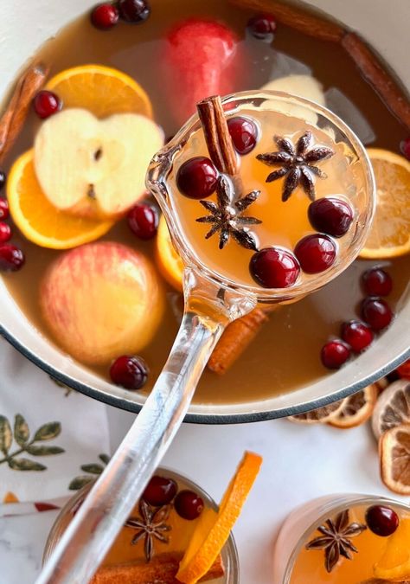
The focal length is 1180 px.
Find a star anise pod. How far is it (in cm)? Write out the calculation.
Pixel: (230, 215)
Edge pixels: (218, 178), (246, 248)
Apparent size = √((246 - 218)² + (248 - 178)²) = 75 px
Actual size ≈ 3.5 cm
Depth = focal length · actual size / apparent size = 1180 · 3.5 / 75 = 55.1 cm
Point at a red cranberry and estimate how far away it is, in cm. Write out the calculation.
Pixel: (274, 267)
Edge pixels: (249, 264), (299, 272)
Apparent size = √((299 - 249)² + (272 - 264)²) = 51 px
Actual size ≈ 2.3 cm
Depth = focal length · actual size / apparent size = 1180 · 2.3 / 51 = 53.2 cm
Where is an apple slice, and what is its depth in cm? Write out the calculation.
Pixel: (94, 160)
Edge pixels: (35, 172), (162, 144)
Apparent size = √((162 - 35)² + (172 - 144)²) = 130 px
Actual size ≈ 6.6 cm
Depth = focal length · actual size / apparent size = 1180 · 6.6 / 130 = 59.9 cm
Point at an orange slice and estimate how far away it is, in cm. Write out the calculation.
Pixel: (100, 91)
Edge pixels: (49, 80), (150, 101)
Apparent size = √((150 - 49)² + (101 - 80)²) = 103 px
Actual size ≈ 5.3 cm
Depth = focal length · actual size / apparent size = 1180 · 5.3 / 103 = 60.7 cm
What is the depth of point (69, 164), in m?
0.595
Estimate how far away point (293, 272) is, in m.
0.533
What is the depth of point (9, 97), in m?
0.611
